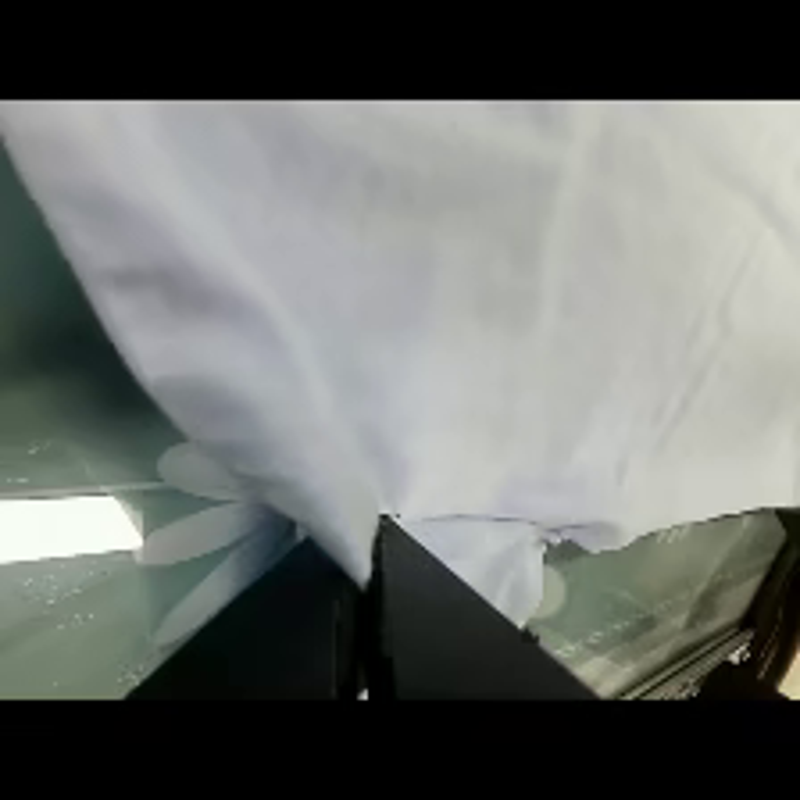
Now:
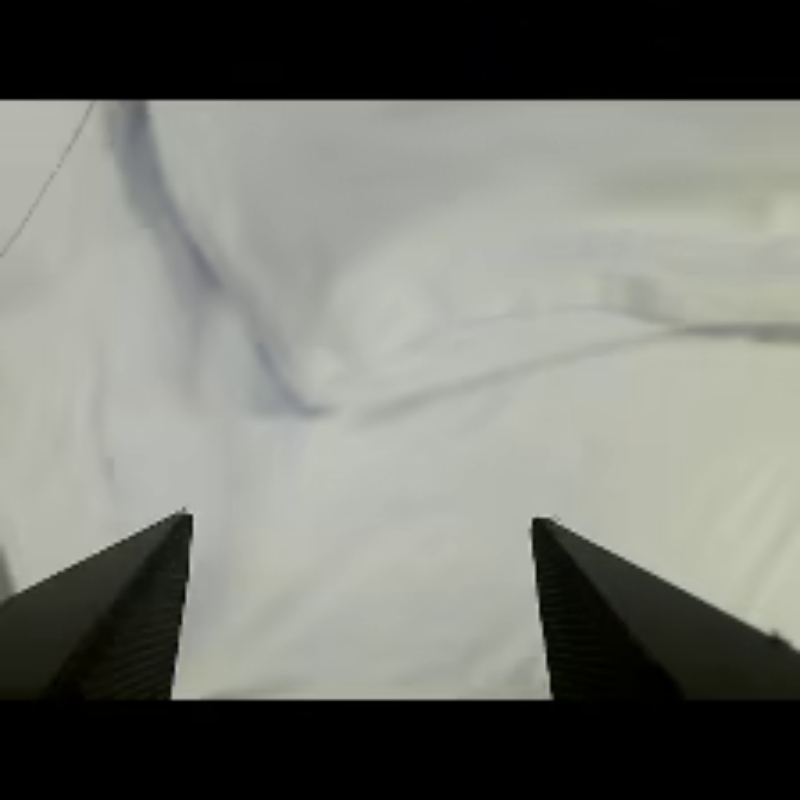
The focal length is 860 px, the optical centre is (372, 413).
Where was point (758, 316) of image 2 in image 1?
out of view
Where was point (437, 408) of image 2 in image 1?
out of view
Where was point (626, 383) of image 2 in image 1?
out of view
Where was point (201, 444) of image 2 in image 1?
out of view
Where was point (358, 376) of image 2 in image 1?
out of view
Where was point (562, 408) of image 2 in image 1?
out of view
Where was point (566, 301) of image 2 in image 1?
out of view
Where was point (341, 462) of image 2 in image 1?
out of view
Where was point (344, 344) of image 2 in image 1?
out of view
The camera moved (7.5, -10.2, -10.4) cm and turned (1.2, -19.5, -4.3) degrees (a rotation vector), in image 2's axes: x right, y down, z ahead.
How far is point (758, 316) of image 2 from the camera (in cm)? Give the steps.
In image 1: out of view, so can't triangulate
Estimated depth ≈ 31.3 cm
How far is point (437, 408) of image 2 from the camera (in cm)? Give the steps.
In image 1: out of view, so can't triangulate
Estimated depth ≈ 26.8 cm
